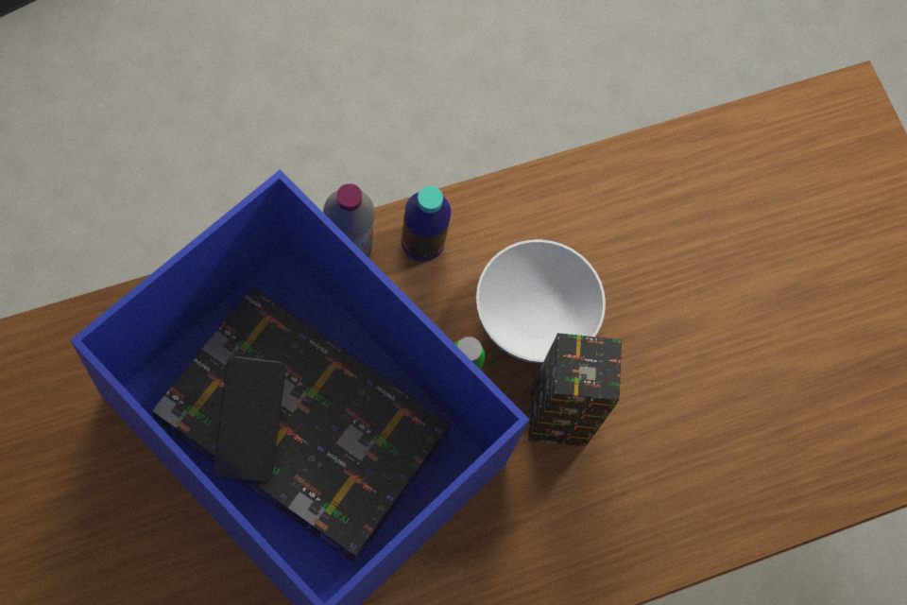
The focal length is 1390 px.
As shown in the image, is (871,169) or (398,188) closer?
(871,169)

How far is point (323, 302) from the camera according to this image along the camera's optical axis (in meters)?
1.752

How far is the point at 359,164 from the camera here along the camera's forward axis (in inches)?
109.46

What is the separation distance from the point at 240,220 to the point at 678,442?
1.996 feet

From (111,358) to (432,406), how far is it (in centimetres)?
39.3

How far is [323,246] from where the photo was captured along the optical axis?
63.86 inches

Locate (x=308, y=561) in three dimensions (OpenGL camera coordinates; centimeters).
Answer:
(-17.2, -30.6, -164.2)

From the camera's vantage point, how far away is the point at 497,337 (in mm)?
1734

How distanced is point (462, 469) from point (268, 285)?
0.338 meters

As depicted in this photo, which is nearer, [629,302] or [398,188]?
[629,302]

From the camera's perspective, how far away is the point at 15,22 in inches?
111.09

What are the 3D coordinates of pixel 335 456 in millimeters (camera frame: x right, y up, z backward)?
(-138, -180, -1630)

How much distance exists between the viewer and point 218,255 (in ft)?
5.274

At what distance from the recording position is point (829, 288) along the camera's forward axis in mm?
1822

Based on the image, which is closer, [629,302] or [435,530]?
[435,530]

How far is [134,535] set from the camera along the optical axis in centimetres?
163.7

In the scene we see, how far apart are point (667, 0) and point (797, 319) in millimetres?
1346
